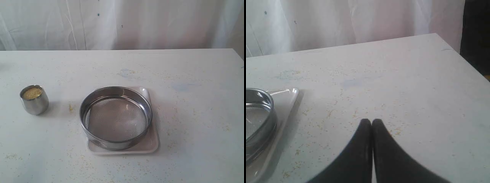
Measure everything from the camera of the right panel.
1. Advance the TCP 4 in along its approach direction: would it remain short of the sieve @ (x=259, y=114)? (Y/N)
Y
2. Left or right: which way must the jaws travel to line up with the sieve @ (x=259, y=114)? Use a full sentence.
The side of the gripper that the sieve @ (x=259, y=114) is on is the left.
